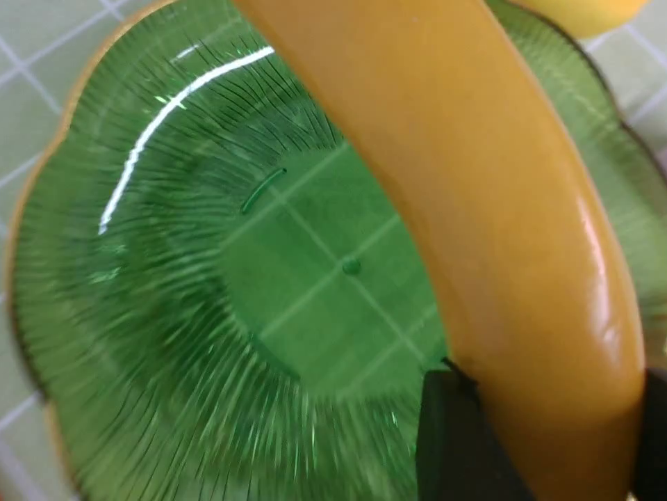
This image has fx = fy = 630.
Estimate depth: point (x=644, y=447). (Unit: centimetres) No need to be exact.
11 cm
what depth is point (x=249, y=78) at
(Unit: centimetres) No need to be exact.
26 cm
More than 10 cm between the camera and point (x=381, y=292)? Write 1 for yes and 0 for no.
1
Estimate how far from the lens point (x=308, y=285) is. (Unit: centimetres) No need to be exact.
26 cm
